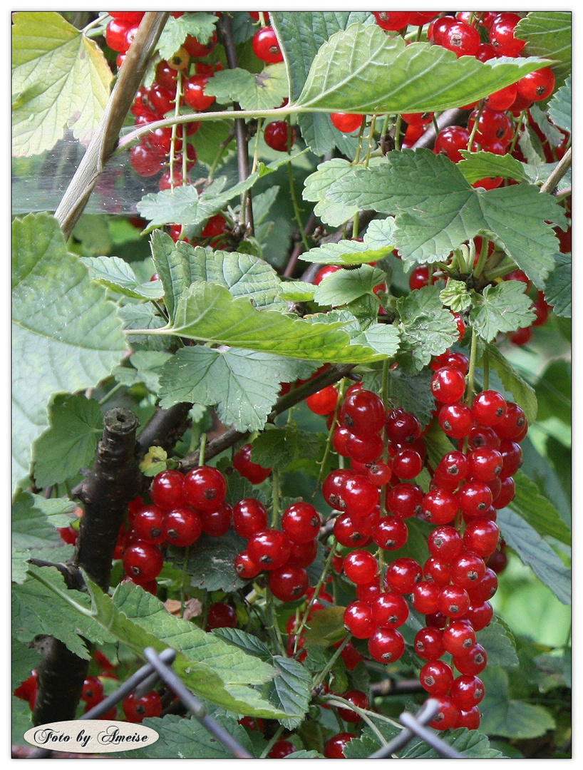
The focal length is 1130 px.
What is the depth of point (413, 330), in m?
0.29
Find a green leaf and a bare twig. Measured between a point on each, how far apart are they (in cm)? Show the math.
Green leaf: pixel (54, 329), depth ≈ 24.4 cm
Bare twig: pixel (110, 122), depth ≈ 28.1 cm
Offset across the image ≈ 5.4 cm
Depth offset = 28.1 − 24.4 = 3.7 cm
Distance = √(offset across the image² + depth offset²) = √(5.4² + 3.7²) = 6.5 cm
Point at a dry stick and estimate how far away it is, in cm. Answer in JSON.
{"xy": [90, 556], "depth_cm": 33.8}
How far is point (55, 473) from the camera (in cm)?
35.3
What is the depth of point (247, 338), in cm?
27.8
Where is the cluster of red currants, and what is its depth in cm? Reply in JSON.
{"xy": [450, 535], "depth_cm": 29.2}
